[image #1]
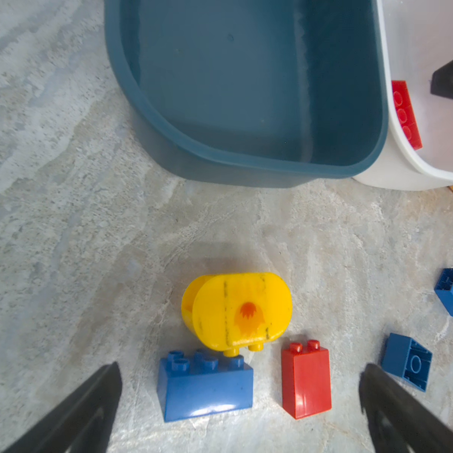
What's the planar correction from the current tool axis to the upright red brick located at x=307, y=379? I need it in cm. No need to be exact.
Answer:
5 centimeters right; 8 centimeters down.
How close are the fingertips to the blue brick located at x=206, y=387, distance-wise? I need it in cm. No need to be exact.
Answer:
5 centimeters.
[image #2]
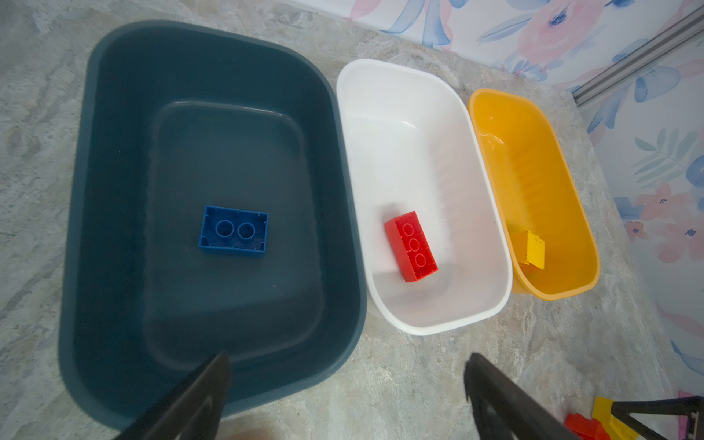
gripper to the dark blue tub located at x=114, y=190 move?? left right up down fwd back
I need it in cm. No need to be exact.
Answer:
15 centimeters left; 3 centimeters up; 9 centimeters forward.
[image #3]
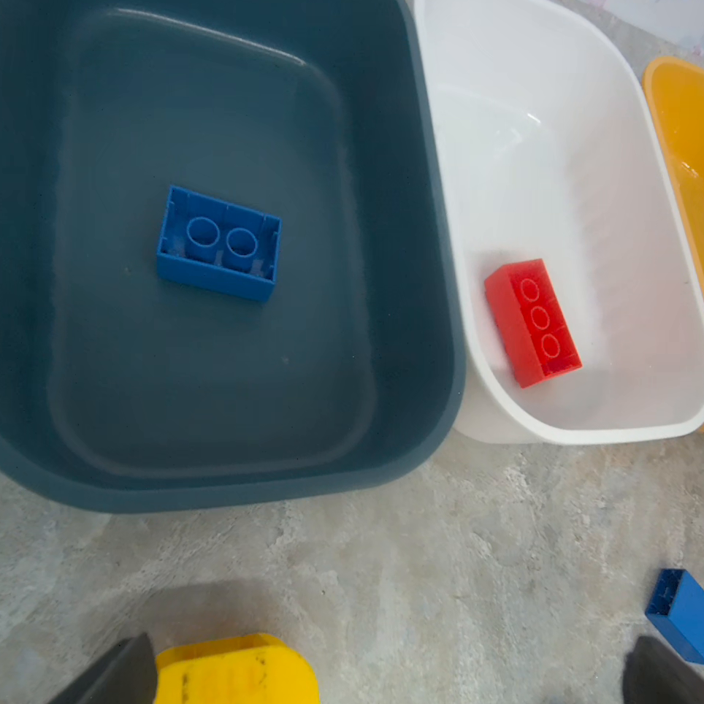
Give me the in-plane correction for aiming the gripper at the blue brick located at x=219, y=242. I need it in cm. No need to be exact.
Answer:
7 centimeters left; 4 centimeters up.
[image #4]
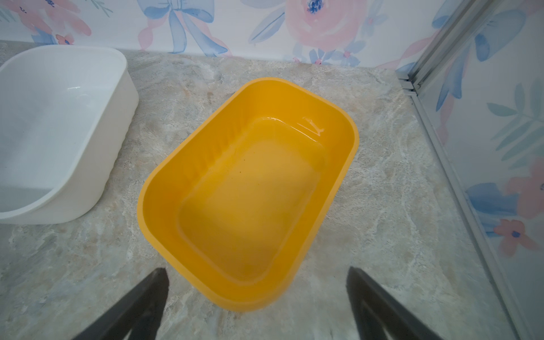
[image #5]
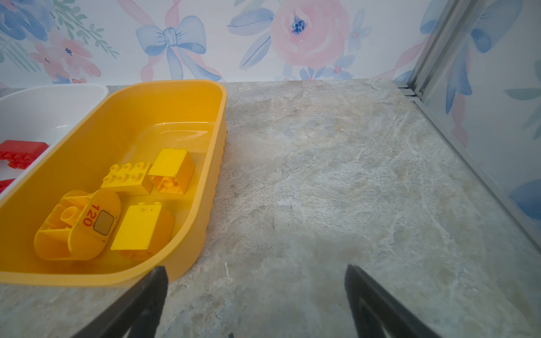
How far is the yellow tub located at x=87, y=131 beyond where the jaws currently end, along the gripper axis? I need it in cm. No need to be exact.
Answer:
15 centimeters.
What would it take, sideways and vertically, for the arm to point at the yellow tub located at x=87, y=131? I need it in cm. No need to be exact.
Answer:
19 centimeters left; 3 centimeters up.
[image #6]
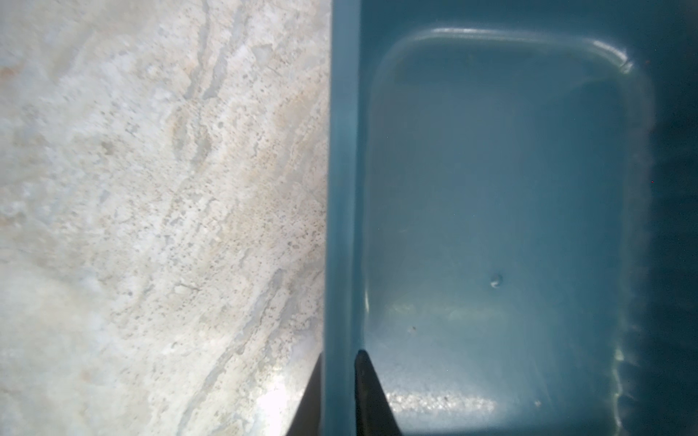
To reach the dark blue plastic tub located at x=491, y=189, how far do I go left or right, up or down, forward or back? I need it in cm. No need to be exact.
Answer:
7 centimeters right; 5 centimeters up; 5 centimeters forward.
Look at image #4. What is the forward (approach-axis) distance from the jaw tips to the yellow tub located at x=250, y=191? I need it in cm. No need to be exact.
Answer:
15 centimeters.
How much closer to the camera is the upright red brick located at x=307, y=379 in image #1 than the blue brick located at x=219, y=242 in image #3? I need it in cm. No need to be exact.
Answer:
3 centimeters.
